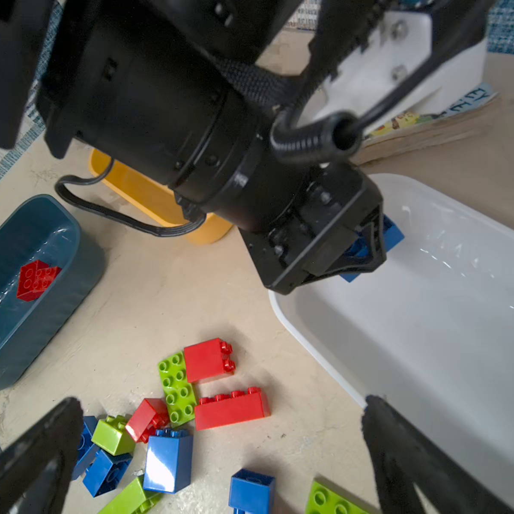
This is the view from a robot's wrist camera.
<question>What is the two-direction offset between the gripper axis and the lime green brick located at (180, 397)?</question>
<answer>It's 5 centimeters to the left and 17 centimeters down.</answer>
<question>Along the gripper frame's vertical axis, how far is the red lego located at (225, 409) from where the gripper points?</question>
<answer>For the arm to point straight at the red lego located at (225, 409), its up/down shift in the gripper's own frame is 15 centimeters down.</answer>
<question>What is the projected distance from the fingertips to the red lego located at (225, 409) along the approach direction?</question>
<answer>Estimated 12 centimeters.</answer>
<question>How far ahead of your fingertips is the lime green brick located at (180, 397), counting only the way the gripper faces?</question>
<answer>Still 15 centimeters.</answer>
